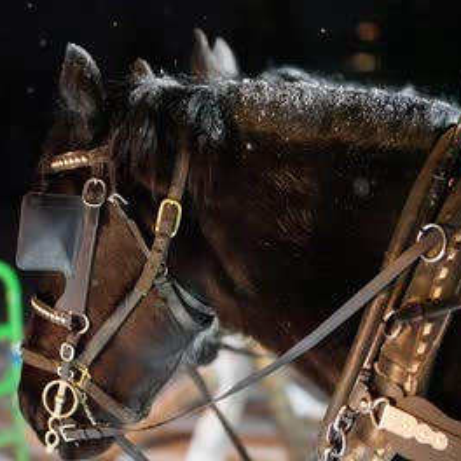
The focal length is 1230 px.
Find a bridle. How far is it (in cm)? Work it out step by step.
Location: (75, 295)
Opposite edges: (51, 449), (180, 152)
Size in the image = √((180 - 51)² + (449 - 152)²) = 324 px
Actual size ≈ 63.1 cm
Distance = focal length · actual size / size in the image = 1230 · 63.1 / 324 = 239.5 cm
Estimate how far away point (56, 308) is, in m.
2.454
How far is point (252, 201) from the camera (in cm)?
221.6
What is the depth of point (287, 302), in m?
2.198
